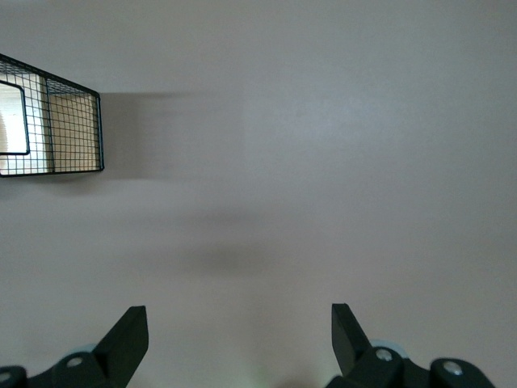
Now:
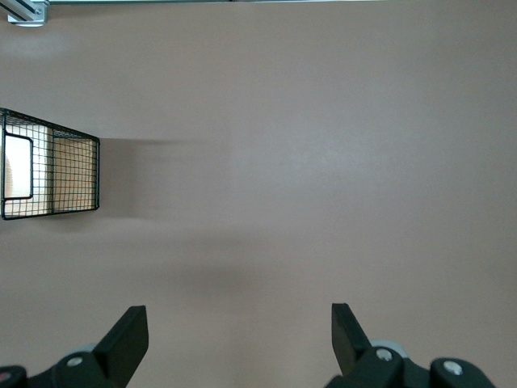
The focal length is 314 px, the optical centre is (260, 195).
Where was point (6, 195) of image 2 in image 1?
[1, 150]
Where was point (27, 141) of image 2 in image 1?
[18, 90]
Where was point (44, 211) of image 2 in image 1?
[45, 170]
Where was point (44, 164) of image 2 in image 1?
[40, 117]
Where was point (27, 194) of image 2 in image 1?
[24, 150]
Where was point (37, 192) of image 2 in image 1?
[34, 149]
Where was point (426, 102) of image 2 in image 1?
[461, 38]
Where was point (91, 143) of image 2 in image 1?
[91, 98]
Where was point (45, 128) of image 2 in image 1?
[37, 77]
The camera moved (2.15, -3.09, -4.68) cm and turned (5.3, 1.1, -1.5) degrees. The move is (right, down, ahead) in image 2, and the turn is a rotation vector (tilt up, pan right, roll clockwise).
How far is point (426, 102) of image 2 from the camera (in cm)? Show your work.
Same point in image 1: (461, 38)
Lens distortion: small
Corrected for the turn = (461, 38) rotated by (-5.3, -1.1, 1.5) degrees = (448, 79)
Parallax in y = 79 − 102 = -23 px
Pixels from centre = 79 − 195 = -116 px
Depth = (focal length × move down − pixels from centre × move ahead) ÷ parallax = (314 × (-3.09) − (-116) × (-4.68)) ÷ (-23) = (-970.26 − 542.88) ÷ (-23) = -1513.14 ÷ (-23) = 65.8 cm
